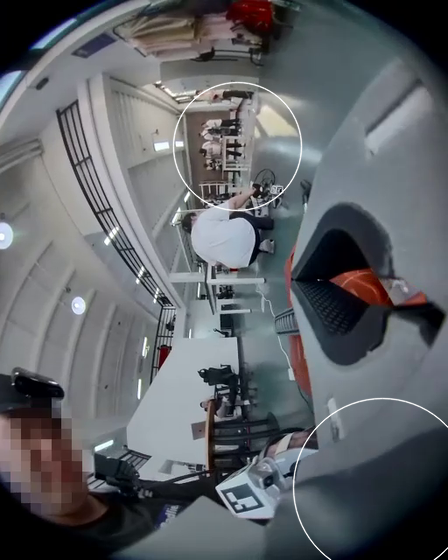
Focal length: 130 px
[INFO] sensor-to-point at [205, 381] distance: 10 feet
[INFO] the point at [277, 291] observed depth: 4 feet
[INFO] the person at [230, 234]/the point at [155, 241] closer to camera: The person at [230, 234]
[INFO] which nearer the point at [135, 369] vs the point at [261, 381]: The point at [261, 381]
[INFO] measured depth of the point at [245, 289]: 10 feet
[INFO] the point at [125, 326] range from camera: 19 feet
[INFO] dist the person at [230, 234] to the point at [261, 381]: 7 feet
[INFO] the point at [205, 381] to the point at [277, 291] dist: 12 feet
